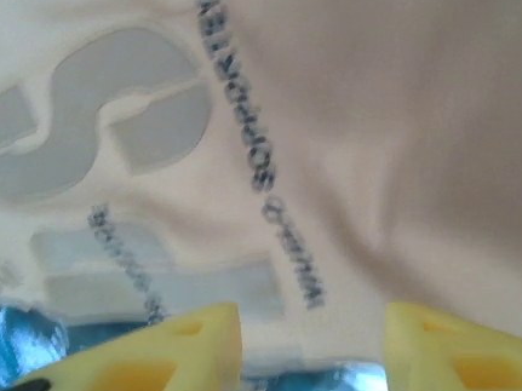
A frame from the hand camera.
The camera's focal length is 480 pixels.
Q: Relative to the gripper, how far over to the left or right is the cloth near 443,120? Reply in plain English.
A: The sideways correction needed to align the end effector with the cloth near 443,120 is 0.028 m to the right.
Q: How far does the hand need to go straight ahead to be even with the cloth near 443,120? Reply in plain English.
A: The gripper's remaining advance to be level with the cloth near 443,120 is 0.024 m.
